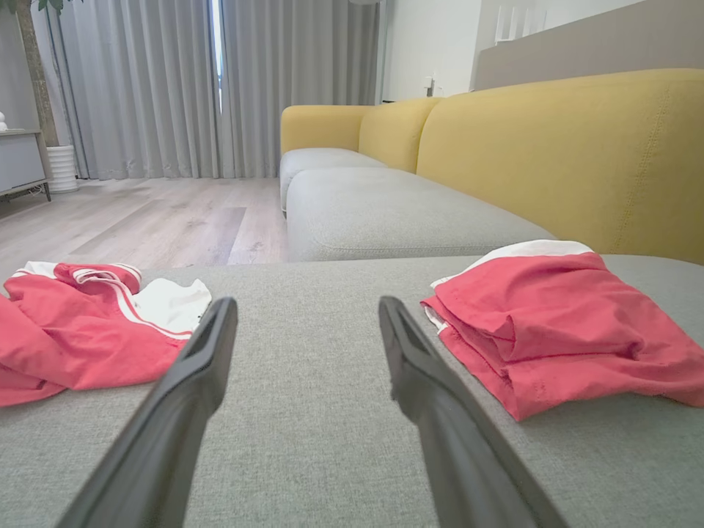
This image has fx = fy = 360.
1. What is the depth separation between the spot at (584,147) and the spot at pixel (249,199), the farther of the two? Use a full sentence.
The camera's distance to the spot at pixel (249,199) is greater than its distance to the spot at (584,147) by 178.9 cm.
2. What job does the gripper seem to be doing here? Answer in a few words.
Folding or tidying clothes
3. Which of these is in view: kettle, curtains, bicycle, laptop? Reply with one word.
Curtains
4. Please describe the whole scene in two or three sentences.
Two dark gripper fingers reach over a grey cushioned surface with a red and white piece of cloth on each side. Behind it is a sofa with grey seats and a yellow back. Further away are a light wooden floor, long grey curtains and a plant in a white pot.
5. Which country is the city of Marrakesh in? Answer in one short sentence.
Marrakesh is in Morocco.
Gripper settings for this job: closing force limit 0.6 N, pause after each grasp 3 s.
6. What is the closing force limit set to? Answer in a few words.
0.6 N
